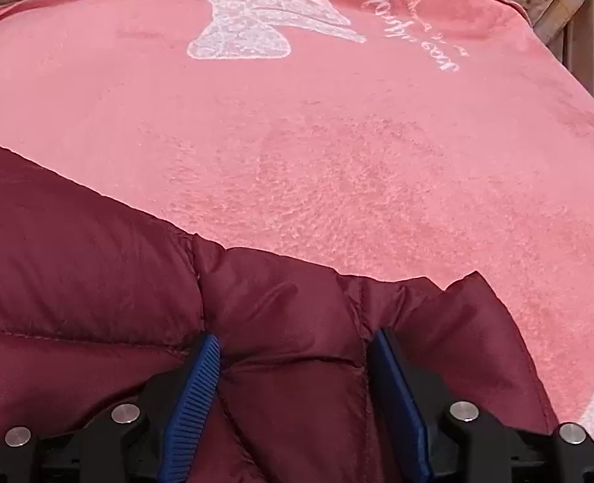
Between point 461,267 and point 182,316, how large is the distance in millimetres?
155

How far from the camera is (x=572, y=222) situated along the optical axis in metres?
0.250

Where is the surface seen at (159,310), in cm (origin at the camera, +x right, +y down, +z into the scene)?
(-5.2, 2.6, 13.6)

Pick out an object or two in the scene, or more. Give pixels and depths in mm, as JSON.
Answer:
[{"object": "fuzzy pink blanket", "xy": [357, 159], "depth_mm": 258}]

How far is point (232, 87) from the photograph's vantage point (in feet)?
1.003

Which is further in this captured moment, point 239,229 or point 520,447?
point 239,229

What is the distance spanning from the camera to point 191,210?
214 millimetres

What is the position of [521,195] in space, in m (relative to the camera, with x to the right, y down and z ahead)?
(0.174, -0.035, 0.260)

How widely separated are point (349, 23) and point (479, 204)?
33.3 cm

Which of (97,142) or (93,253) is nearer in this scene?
(93,253)

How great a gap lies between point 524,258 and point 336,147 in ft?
0.493

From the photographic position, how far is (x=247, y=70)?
32.7cm

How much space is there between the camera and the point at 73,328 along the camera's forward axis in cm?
12.1

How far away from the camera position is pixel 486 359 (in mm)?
119

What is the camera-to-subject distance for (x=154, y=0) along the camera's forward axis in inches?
16.22

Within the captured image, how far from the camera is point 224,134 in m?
0.262

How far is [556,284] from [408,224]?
0.359 ft

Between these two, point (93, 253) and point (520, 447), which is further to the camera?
point (93, 253)
